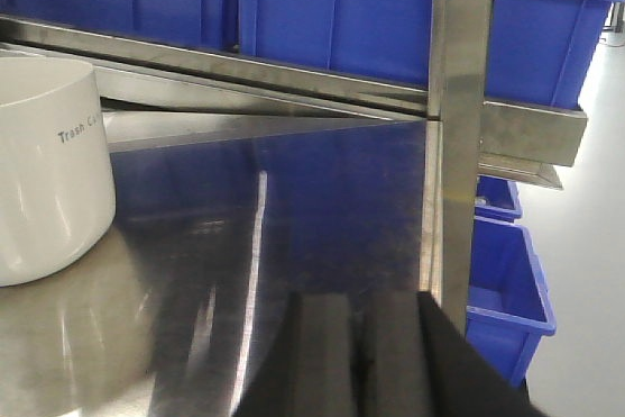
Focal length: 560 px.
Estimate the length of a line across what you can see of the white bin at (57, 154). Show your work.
Actual size ≈ 15.2 cm
Edges: (57, 57), (57, 271)
Apparent size = 271 - 57 = 214 px
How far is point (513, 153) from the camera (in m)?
0.68
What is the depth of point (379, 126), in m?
0.61
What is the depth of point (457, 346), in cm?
9.2
